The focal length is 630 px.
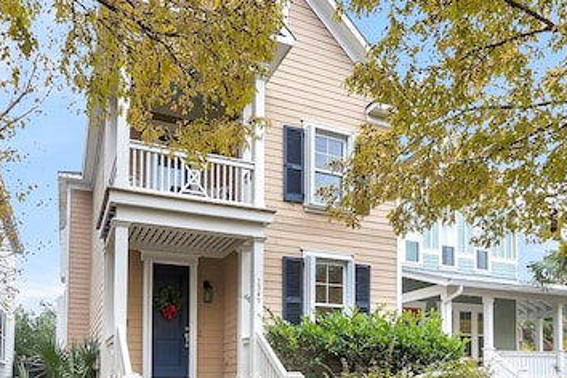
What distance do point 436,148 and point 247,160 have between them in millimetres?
4136

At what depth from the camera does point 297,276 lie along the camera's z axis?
12142 mm

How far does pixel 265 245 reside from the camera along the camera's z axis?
12036mm

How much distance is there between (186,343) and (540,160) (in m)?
7.54

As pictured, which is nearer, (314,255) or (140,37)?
(140,37)

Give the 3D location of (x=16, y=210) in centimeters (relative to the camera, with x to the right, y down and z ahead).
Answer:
(-364, 30, 851)

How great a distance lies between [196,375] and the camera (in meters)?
11.8

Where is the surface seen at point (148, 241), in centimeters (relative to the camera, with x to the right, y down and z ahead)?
(-243, 93, 1119)

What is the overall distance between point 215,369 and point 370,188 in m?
5.72

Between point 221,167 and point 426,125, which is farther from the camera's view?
point 221,167

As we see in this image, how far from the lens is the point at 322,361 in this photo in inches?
422

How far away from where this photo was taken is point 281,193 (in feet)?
40.8

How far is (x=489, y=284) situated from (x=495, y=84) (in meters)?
12.1

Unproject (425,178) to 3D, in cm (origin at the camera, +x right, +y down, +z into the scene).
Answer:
(173, -13, 768)

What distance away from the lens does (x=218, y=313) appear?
1224 centimetres

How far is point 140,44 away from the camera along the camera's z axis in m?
5.21

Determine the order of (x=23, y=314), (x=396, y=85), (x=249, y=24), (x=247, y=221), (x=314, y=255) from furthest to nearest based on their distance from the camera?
(x=23, y=314)
(x=314, y=255)
(x=247, y=221)
(x=396, y=85)
(x=249, y=24)

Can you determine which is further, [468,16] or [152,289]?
[152,289]

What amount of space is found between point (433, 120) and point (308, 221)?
603 centimetres

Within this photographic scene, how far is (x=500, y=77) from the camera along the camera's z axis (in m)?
6.91

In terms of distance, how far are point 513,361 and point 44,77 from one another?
14.9m

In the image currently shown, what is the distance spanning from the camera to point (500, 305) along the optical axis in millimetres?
20920

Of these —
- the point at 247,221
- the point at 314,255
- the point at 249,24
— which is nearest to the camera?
the point at 249,24
